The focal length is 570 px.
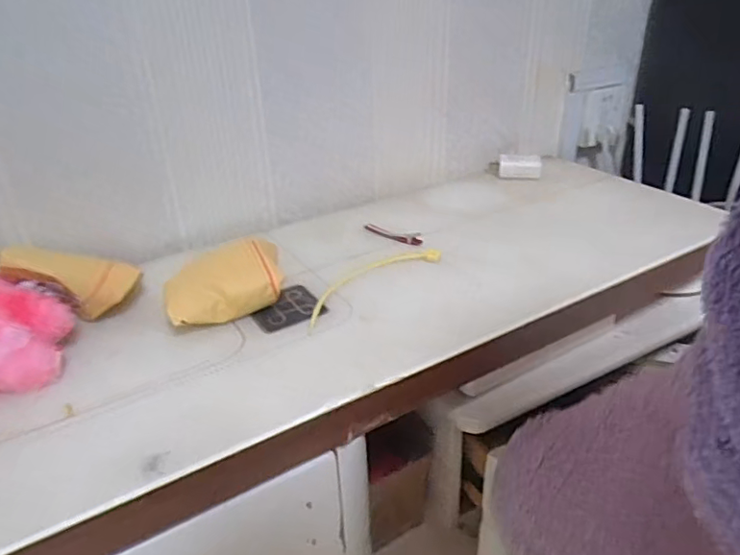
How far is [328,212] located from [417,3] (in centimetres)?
28.8

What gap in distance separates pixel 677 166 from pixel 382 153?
1.447 feet

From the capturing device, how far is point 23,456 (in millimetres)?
394

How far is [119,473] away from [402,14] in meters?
0.610

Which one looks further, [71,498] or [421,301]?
[421,301]

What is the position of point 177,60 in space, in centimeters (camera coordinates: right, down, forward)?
(-20.2, -22.8, 59.6)

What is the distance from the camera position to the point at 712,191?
836 millimetres

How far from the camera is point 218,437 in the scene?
40.6 cm

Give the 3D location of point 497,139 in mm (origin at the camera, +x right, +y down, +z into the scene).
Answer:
(194, -210, 867)

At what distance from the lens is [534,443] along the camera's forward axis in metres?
0.442

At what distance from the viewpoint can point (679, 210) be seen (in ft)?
2.390

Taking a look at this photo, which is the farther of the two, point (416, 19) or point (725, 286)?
point (416, 19)

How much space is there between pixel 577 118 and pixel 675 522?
2.342 feet

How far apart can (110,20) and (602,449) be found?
1.898 ft

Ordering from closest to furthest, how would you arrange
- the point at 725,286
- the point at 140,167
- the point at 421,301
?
the point at 725,286, the point at 421,301, the point at 140,167

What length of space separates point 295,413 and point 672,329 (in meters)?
0.533

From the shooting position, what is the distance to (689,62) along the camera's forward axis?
94.7 centimetres

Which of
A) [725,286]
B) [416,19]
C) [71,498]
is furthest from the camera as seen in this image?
[416,19]

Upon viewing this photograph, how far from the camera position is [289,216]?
0.721 meters

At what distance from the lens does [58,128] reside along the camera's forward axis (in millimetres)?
564

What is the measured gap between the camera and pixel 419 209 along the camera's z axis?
2.419 ft

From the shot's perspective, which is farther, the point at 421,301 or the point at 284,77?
the point at 284,77

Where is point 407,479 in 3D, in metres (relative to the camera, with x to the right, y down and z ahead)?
(0.045, 0.249, 0.699)
